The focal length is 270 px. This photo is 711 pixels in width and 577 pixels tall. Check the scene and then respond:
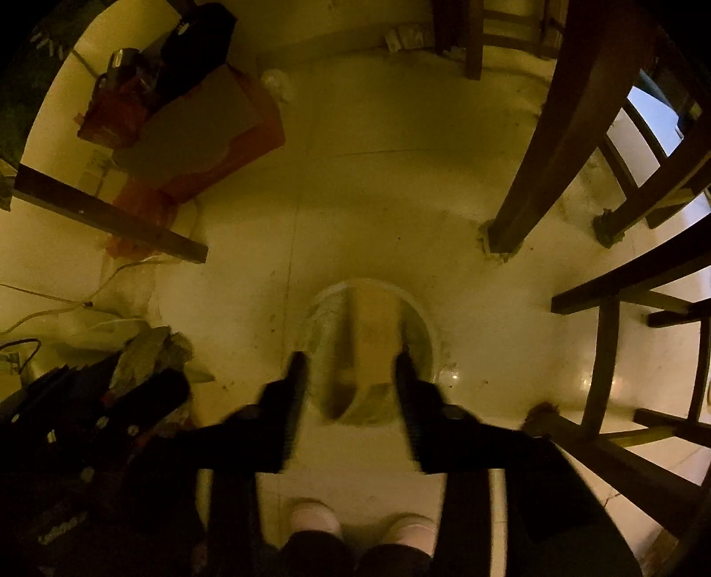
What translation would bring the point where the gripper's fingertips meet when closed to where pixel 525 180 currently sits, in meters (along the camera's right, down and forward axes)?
(0.204, -0.166, 0.116)

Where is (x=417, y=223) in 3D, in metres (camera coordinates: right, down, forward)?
(0.133, -0.134, 0.497)

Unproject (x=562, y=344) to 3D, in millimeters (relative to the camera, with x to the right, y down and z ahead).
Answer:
(398, 94, 385)

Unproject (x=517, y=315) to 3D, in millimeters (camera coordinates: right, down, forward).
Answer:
(304, 39, 420)

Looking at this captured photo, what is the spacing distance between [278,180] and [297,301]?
30.2 cm

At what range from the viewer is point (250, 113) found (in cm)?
49.0

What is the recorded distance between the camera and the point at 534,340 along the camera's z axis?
40.3 cm

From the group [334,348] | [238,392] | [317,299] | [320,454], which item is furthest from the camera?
[238,392]

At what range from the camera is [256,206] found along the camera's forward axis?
23.96 inches

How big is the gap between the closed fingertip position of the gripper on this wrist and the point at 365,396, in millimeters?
242

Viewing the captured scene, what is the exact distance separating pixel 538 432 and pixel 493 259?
1.067ft

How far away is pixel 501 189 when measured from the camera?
0.460 metres

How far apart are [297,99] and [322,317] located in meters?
0.679

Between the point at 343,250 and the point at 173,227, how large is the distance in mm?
548

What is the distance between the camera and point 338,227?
21.21 inches

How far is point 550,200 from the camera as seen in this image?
23.9 centimetres

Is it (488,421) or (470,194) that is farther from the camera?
(470,194)

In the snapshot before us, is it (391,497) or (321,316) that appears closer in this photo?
(321,316)

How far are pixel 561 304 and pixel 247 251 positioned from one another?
64.8 centimetres

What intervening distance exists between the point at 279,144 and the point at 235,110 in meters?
0.168

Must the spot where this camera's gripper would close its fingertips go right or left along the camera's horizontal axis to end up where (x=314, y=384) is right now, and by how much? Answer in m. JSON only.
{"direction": "left", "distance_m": 0.045}

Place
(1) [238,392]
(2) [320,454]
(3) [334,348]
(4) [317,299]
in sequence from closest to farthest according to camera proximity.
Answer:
(4) [317,299] < (3) [334,348] < (2) [320,454] < (1) [238,392]

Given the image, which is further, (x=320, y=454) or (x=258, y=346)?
(x=258, y=346)

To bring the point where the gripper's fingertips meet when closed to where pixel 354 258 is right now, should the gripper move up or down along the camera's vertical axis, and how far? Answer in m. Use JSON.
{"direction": "up", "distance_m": 0.104}

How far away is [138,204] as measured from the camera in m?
0.547

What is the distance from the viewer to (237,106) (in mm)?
458

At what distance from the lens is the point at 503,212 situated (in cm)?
35.1
